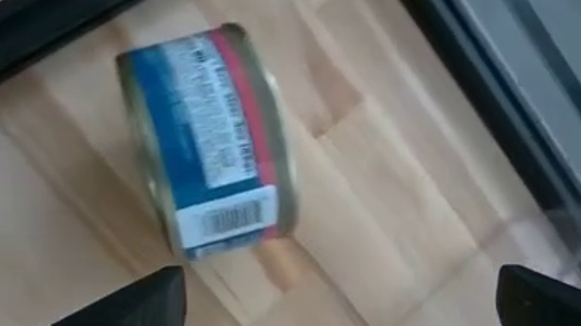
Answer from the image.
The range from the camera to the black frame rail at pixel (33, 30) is 7.7 in.
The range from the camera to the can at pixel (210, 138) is 6.1 in.
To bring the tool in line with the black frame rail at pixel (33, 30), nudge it left.
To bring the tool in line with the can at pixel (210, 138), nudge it left.
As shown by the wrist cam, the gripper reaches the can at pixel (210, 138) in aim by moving up.
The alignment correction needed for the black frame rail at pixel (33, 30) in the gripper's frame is 4.5 in left and 2.0 in up.
